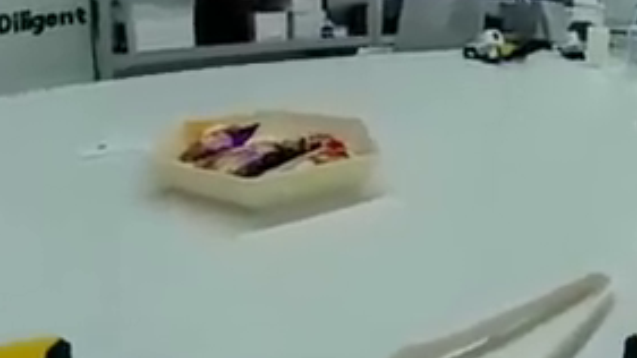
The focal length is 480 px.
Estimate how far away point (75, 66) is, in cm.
230.1
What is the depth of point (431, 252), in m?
0.295
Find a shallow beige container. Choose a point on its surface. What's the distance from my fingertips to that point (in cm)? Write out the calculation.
Where the fingertips would meet: at (337, 319), depth ~ 12.4 cm
Shallow beige container: at (345, 177), depth ~ 37.0 cm
Ahead = object depth - fingertip depth = 37.0 - 12.4 = 24.6 cm
Right of the fingertips ~ 0.2 cm
Down from the fingertips ~ -1.7 cm
Straight-line distance = sqrt(ahead**2 + right**2 + down**2) = sqrt(24.6**2 + 0.2**2 + (-1.7)**2) = 24.7 cm
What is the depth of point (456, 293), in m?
0.249
